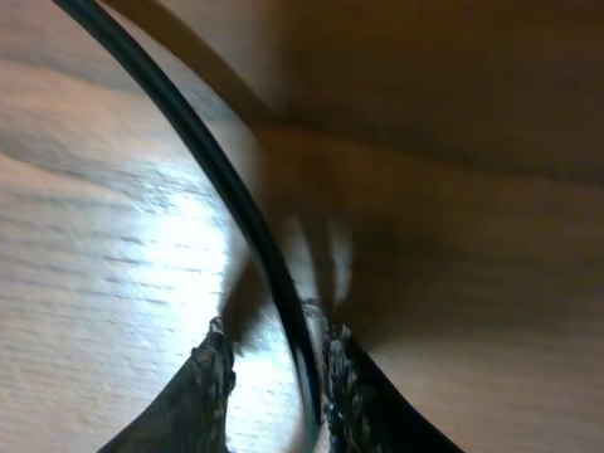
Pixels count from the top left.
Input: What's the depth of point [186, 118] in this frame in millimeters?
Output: 74 millimeters.
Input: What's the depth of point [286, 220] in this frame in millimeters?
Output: 84 millimeters.
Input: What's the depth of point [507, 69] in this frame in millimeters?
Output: 70 millimeters.
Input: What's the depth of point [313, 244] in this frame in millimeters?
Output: 86 millimeters.
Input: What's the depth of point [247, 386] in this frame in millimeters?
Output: 106 millimeters.
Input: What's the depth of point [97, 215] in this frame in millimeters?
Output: 86 millimeters.
